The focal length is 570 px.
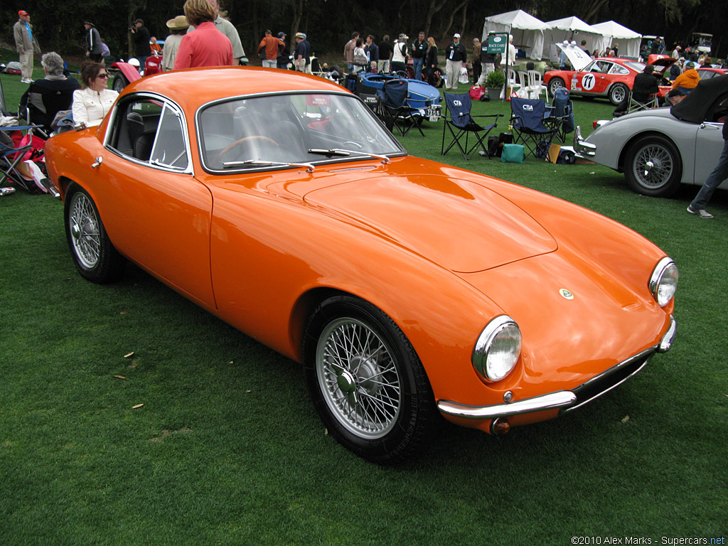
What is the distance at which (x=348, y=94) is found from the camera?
4.00 m

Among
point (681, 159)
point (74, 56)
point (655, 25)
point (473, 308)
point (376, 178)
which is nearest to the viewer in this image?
point (473, 308)

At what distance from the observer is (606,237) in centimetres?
315

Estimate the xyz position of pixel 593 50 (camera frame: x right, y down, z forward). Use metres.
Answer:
(13.76, -13.34, 33.97)

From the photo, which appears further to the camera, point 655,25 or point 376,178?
point 655,25

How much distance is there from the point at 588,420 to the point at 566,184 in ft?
20.1

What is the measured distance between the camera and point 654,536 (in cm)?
222

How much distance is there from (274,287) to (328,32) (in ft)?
125

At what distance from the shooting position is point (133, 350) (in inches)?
137

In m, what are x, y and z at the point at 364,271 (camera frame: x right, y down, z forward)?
(0.00, -0.01, 2.40)

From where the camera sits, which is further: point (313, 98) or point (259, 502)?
point (313, 98)

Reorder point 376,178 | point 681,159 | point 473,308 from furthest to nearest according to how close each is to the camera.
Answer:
1. point 681,159
2. point 376,178
3. point 473,308

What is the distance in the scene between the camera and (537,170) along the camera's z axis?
9312mm

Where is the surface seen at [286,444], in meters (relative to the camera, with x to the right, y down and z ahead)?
(-0.37, 0.82, 2.71)

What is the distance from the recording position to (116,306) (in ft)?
13.3

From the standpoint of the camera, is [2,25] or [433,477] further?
[2,25]

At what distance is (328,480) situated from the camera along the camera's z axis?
2.49 m

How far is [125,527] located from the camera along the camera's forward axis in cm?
220

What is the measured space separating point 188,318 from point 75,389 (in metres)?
0.98

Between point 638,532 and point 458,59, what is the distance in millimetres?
20231

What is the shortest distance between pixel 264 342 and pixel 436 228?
3.59 feet

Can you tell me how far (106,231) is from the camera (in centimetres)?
402

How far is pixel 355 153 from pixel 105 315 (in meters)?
2.05
